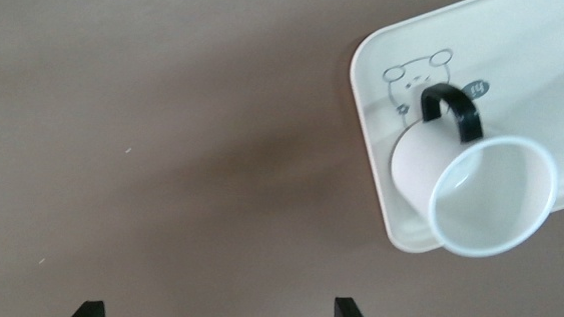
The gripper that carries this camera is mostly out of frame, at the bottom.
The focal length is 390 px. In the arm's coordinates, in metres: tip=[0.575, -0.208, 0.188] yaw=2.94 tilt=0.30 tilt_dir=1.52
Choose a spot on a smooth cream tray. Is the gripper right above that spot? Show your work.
Smooth cream tray: pixel (374, 78)
Going straight down, the gripper lands at: (223, 151)
Error right in the picture ≈ 0.129 m
Error up in the picture ≈ 0.060 m
Picture right, in the arm's axes = (cos(yaw), sin(yaw)) = (cos(2.94), sin(2.94)) = (-0.980, 0.200)
Picture up, in the arm's axes = (-sin(yaw), cos(yaw)) = (-0.200, -0.980)
Move = error right × picture right + error up × picture up = 0.129 × (-0.980, 0.200) + 0.060 × (-0.200, -0.980) = (-0.138, -0.033) m
Goal = tip + move = (0.575, -0.208) + (-0.138, -0.033) = (0.437, -0.241) m
Distance to move = √((-0.138)² + (-0.033)²) = 0.142 m
Lined up (within 0.02 m)? 0.142 ≥ 0.02, so no
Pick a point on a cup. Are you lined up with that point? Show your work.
Cup: pixel (469, 193)
Going straight down, the gripper lands at: (223, 151)
Error right in the picture ≈ 0.226 m
Error up in the picture ≈ -0.047 m
Picture right, in the arm's axes = (cos(yaw), sin(yaw)) = (cos(2.94), sin(2.94)) = (-0.980, 0.200)
Picture up, in the arm's axes = (-sin(yaw), cos(yaw)) = (-0.200, -0.980)
Move = error right × picture right + error up × picture up = 0.226 × (-0.980, 0.200) + (-0.047) × (-0.200, -0.980) = (-0.212, 0.091) m
Goal = tip + move = (0.575, -0.208) + (-0.212, 0.091) = (0.363, -0.117) m
Distance to move = √((-0.212)² + 0.091²) = 0.231 m
Lined up (within 0.02 m)? 0.231 ≥ 0.02, so no
